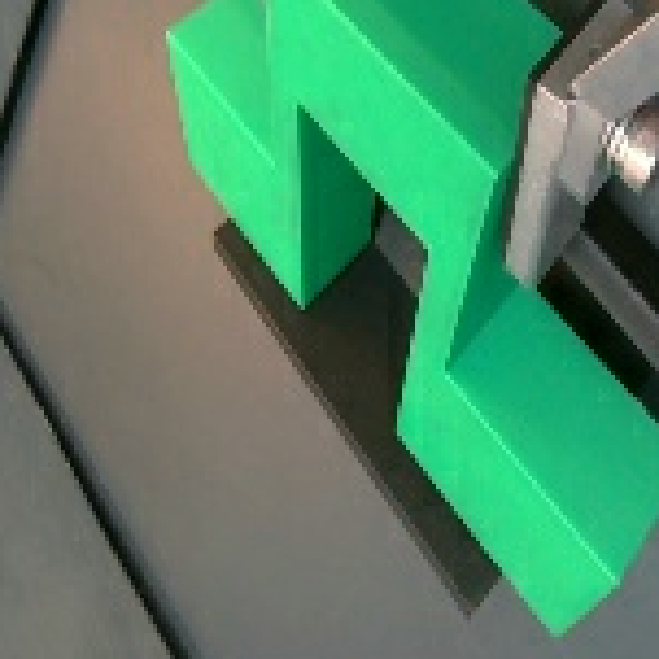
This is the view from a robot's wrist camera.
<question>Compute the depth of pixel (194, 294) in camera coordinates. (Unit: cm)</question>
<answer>28.8 cm.</answer>
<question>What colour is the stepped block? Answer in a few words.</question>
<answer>Bright green</answer>
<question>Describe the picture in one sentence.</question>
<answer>A bright green stepped block with a notch sits over a dark flat strip on a grey surface, with a metal bracket and a screw at the right edge.</answer>
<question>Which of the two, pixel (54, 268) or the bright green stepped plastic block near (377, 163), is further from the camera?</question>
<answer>Pixel (54, 268).</answer>
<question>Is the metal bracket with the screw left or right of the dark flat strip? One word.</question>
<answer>Right</answer>
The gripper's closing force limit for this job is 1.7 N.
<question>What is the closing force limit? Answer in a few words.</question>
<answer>1.7 N</answer>
